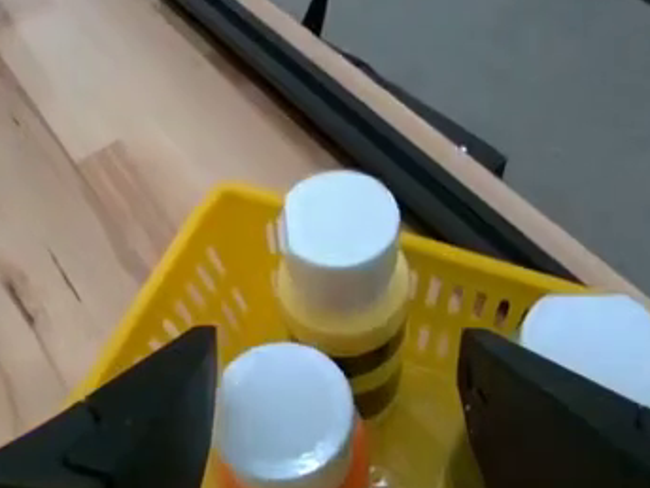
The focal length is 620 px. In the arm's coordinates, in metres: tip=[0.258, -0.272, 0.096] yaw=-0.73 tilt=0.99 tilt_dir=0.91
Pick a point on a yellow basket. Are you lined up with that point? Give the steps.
Yellow basket: at (172, 273)
Where the gripper would land, going straight down: (342, 368)
Error right in the picture ≈ -0.049 m
Error up in the picture ≈ 0.055 m
Picture right, in the arm's axes = (cos(yaw), sin(yaw)) = (cos(-0.73), sin(-0.73)) = (0.745, -0.667)
Picture up, in the arm's axes = (-sin(yaw), cos(yaw)) = (0.667, 0.745)
Move = error right · picture right + error up · picture up = -0.049 · (0.745, -0.667) + 0.055 · (0.667, 0.745) = (0.000, 0.074) m
Goal = tip + move = (0.258, -0.272) + (0.000, 0.074) = (0.258, -0.198) m
Distance to move = √(0.000² + 0.074²) = 0.074 m
Lined up (within 0.02 m)? 0.074 ≥ 0.02, so no
